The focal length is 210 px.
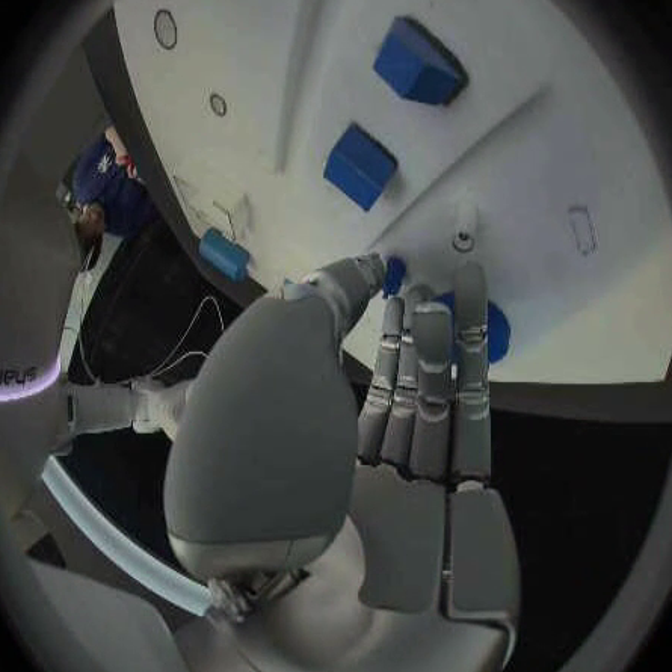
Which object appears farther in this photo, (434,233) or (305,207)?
(305,207)

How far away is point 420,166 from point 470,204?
0.03 metres

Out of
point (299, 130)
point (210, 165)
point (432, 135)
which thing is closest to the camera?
point (432, 135)

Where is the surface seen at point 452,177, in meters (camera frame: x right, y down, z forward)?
(0.045, -0.049, 0.063)

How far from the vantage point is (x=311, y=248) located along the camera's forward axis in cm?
15.7

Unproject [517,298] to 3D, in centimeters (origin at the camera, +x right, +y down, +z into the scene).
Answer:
(9.7, -1.7, 8.4)

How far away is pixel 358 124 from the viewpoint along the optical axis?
0.06 meters

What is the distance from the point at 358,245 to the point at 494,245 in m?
0.08

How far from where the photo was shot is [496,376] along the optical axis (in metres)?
0.16

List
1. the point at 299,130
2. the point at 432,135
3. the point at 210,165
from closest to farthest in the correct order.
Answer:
the point at 432,135 < the point at 299,130 < the point at 210,165

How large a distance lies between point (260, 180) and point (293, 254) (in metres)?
0.07

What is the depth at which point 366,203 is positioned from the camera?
0.226ft

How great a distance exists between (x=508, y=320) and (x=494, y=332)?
17 millimetres

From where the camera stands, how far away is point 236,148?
0.320ft

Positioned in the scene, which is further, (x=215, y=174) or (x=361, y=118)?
(x=215, y=174)

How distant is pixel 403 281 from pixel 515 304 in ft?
0.23

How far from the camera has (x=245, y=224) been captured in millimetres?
177

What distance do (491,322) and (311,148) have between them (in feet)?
0.40

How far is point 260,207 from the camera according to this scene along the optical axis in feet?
0.48

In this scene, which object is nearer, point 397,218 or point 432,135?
point 432,135

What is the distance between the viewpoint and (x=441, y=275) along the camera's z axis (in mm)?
108

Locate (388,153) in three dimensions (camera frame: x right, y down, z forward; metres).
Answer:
(0.020, -0.056, 0.066)

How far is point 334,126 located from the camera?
6.9cm
